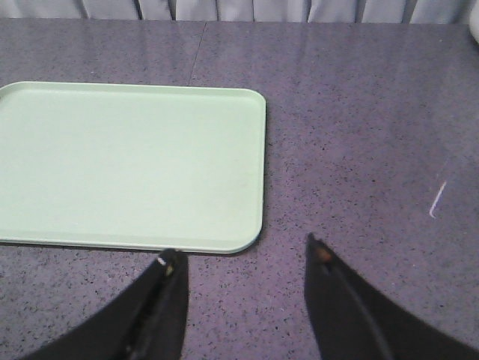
Laterally, the tray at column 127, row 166 lies away from the gripper tips by 5.1 inches left.
The remaining forward travel before the fingers are even with the tray is 11.5 inches.
